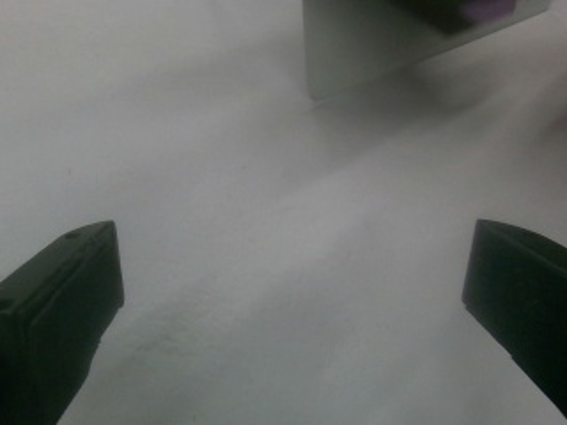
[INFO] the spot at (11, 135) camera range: 14.8 centimetres.
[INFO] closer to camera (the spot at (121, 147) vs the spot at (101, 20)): The spot at (121, 147).
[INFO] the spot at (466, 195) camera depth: 17.0 centimetres.
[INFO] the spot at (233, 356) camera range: 11.7 centimetres.
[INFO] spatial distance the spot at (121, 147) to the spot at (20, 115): 4.7 centimetres.
